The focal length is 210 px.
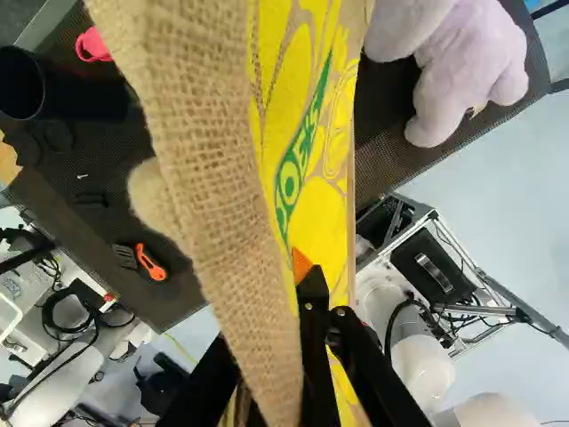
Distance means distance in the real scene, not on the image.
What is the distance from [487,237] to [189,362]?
6.716 ft

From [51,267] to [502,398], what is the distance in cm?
114.2

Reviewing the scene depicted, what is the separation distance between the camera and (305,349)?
0.103m

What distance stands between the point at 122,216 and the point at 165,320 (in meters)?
0.307

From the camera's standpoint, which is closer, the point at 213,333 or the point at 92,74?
the point at 92,74

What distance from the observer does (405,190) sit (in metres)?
1.084

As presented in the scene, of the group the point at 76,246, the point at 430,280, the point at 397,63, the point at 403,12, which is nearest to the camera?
the point at 403,12

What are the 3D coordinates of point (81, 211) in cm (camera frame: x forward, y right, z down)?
(46.7, -47.5, -2.5)

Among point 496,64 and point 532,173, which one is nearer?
point 496,64

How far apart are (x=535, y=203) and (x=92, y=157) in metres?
1.830

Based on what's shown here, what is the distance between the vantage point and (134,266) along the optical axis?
1.642ft

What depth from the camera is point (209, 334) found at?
139.0 cm

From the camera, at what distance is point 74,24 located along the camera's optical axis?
348 mm

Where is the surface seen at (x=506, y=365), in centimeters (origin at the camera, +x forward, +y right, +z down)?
(142.7, 150.1, 100.4)

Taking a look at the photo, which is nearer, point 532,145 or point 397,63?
point 397,63

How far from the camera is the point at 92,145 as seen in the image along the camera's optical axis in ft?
1.378

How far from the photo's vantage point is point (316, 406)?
0.080m

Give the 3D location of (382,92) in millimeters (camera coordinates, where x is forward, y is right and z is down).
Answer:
(391, 168, -241)

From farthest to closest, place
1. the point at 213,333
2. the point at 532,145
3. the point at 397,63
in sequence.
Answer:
the point at 213,333 → the point at 532,145 → the point at 397,63

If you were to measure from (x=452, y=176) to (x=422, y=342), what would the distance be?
3.081ft

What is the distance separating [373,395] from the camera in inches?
3.47

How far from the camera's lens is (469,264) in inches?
25.28

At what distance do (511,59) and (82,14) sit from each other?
2.210 ft
